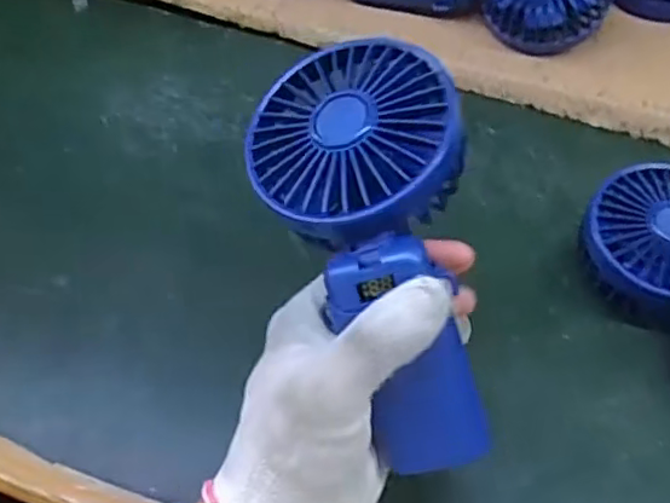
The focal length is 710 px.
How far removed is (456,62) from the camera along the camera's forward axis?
511 mm

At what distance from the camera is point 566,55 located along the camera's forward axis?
19.84 inches

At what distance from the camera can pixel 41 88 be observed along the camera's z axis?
522 millimetres

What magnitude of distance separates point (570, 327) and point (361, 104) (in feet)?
0.663

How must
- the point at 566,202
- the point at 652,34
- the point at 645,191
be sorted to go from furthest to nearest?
the point at 652,34
the point at 566,202
the point at 645,191

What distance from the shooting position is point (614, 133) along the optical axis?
49.2 cm

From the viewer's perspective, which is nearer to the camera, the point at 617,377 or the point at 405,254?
the point at 405,254

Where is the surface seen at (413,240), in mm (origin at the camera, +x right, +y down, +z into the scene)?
(29, -4, 267)

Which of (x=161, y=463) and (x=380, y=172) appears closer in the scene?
(x=380, y=172)

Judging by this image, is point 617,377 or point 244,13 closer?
point 617,377

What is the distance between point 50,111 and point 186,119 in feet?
0.326

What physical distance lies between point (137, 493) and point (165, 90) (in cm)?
28.7

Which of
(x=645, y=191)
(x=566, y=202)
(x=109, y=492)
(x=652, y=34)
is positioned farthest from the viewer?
(x=652, y=34)

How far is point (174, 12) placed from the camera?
1.842 feet

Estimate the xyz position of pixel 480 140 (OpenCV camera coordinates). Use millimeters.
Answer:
(100, -76, 488)

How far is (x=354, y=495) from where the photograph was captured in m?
0.275

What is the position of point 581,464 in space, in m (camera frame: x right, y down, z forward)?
(0.126, 0.109, 0.364)

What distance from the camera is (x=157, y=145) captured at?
486 millimetres

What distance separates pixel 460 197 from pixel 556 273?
0.077m

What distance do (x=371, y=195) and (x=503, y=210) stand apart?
8.12 inches

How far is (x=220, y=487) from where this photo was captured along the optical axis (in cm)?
27.4

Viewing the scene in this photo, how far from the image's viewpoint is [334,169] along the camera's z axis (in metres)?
0.276

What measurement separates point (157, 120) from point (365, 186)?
275 millimetres
